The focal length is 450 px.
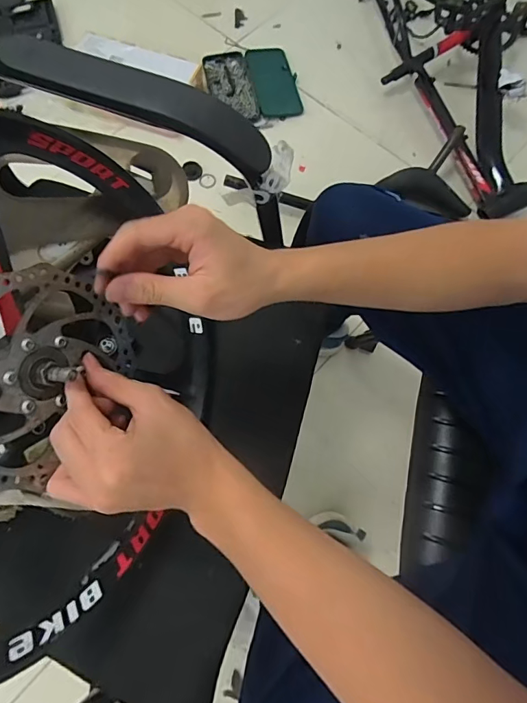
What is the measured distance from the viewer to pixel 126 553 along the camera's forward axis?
436 mm

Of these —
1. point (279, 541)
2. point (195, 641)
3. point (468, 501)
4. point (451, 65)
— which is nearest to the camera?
point (279, 541)

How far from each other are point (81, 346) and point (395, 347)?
15.50 inches

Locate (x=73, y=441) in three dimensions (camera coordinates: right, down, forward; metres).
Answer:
(-0.124, 0.053, 0.297)

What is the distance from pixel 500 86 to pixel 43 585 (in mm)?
1307

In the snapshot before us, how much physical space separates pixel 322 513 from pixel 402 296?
2.037ft

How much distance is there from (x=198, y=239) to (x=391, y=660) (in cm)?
25.3

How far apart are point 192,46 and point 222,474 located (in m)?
1.456

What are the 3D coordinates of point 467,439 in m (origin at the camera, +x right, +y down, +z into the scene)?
(0.232, 0.090, 0.576)

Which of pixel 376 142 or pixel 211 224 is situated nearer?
pixel 211 224

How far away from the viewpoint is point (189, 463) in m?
0.318

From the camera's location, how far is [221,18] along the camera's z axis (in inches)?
45.67

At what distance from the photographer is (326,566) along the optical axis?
308 millimetres

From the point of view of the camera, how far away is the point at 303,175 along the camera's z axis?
43.28 inches

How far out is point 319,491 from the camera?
0.955m

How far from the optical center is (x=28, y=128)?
0.333 meters

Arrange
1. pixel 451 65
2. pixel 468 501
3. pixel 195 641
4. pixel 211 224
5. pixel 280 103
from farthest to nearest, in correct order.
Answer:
pixel 451 65 → pixel 280 103 → pixel 468 501 → pixel 195 641 → pixel 211 224

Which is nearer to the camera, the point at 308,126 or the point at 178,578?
the point at 178,578

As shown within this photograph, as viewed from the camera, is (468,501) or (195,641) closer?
(195,641)

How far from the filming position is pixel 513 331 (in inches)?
21.35

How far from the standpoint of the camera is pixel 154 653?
47.4 centimetres

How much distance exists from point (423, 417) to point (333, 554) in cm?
31.7

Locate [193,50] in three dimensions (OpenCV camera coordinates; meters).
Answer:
(-0.230, -0.989, 1.301)
